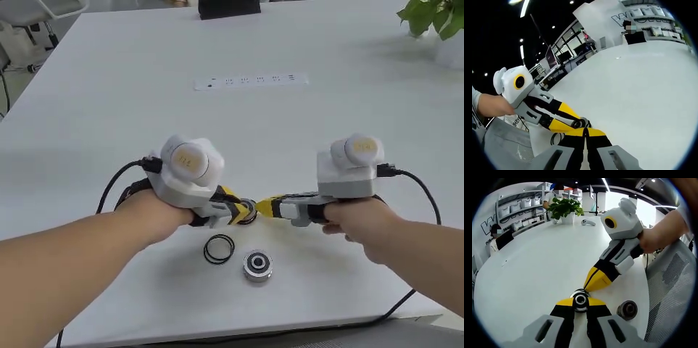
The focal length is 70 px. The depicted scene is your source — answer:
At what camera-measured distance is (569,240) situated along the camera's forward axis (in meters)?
0.353

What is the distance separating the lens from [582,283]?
17.0 cm

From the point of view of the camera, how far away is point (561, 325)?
4.7 centimetres

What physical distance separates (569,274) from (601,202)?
5.423 metres

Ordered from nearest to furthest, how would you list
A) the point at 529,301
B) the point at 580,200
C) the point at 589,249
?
the point at 529,301, the point at 589,249, the point at 580,200

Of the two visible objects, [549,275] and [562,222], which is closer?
[549,275]

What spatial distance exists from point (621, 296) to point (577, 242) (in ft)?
0.939

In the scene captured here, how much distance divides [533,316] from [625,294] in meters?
0.210

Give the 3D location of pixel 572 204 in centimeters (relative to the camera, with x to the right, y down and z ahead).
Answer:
(-10.1, -53.5, 51.3)

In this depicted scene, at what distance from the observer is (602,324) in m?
0.043

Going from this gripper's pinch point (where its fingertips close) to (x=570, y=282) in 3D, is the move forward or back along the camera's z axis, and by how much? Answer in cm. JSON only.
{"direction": "forward", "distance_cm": 5.6}

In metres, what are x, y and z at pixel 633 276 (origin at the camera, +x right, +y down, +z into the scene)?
(0.146, 0.036, 0.184)

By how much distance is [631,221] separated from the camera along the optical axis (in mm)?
91

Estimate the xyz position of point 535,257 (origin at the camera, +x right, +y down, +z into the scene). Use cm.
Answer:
(-18.8, -2.6, 24.8)

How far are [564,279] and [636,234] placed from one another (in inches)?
7.26

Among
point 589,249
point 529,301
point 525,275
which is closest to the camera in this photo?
point 529,301

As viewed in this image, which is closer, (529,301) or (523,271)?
(529,301)

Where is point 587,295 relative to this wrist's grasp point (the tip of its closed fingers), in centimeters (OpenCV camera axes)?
(0.4, 0.1, 2.1)

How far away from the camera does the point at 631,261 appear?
0.327ft

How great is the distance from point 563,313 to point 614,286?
0.447 feet

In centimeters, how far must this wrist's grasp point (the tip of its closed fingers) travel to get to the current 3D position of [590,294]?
3.7

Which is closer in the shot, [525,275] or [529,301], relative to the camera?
[529,301]

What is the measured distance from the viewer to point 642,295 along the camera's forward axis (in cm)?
13.6

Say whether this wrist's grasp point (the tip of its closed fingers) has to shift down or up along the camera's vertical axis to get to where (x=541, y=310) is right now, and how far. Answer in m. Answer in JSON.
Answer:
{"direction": "down", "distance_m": 0.037}

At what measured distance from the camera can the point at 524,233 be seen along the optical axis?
1.975ft

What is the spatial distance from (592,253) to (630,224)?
179mm

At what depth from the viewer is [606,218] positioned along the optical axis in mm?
119
